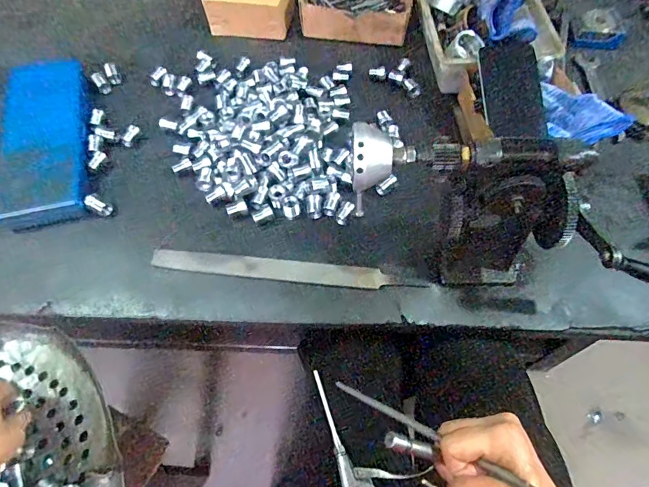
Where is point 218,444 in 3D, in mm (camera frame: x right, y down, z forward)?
(-228, 438, 931)

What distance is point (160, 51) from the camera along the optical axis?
66.3 cm

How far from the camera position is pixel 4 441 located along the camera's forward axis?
0.399m

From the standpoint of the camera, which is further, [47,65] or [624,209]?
[47,65]

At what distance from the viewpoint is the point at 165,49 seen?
2.177ft

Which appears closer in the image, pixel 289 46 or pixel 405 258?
pixel 405 258

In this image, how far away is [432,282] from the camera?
459 millimetres

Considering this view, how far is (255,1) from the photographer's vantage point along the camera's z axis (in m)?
0.650

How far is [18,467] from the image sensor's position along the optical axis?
0.425 metres

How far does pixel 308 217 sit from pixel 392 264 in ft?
0.375

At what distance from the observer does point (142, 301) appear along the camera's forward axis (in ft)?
1.540

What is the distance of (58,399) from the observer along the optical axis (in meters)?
0.467

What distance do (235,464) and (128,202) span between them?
25.92 inches

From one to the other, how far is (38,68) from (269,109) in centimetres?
33.6

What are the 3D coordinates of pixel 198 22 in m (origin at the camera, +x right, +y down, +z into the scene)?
(-0.200, -0.355, 0.704)

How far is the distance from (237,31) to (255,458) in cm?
83.5

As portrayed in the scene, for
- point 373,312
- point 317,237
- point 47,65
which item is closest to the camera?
point 373,312

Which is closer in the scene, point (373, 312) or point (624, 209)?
point (373, 312)

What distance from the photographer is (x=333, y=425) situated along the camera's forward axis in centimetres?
46.3

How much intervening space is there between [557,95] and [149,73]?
565mm

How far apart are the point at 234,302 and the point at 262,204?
11.9cm

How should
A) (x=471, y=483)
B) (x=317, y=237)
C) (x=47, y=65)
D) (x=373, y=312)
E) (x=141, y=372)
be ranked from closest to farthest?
(x=471, y=483) → (x=373, y=312) → (x=317, y=237) → (x=47, y=65) → (x=141, y=372)

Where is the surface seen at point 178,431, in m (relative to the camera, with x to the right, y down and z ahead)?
(-0.308, 0.402, 0.921)
